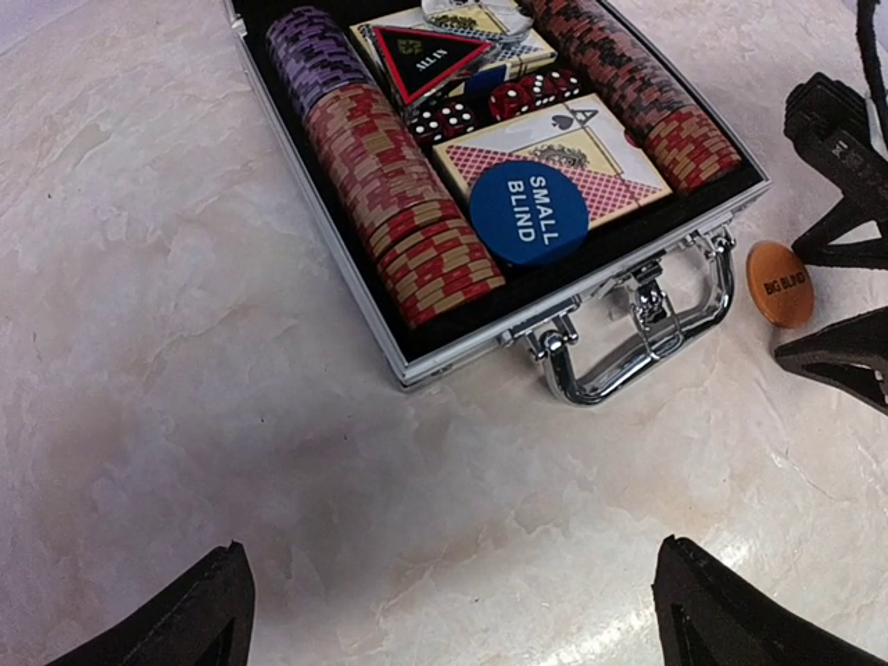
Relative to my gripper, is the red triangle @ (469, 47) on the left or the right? Confirmed: right.
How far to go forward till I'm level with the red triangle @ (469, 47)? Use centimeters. Looks like 18.3cm.
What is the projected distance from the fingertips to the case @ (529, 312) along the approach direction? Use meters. Estimated 0.093m.
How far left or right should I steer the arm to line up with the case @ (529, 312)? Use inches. Roughly 1.1in to the right.
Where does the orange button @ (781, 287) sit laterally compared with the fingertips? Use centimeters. It's 17.8cm to the right.
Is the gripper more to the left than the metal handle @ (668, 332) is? yes
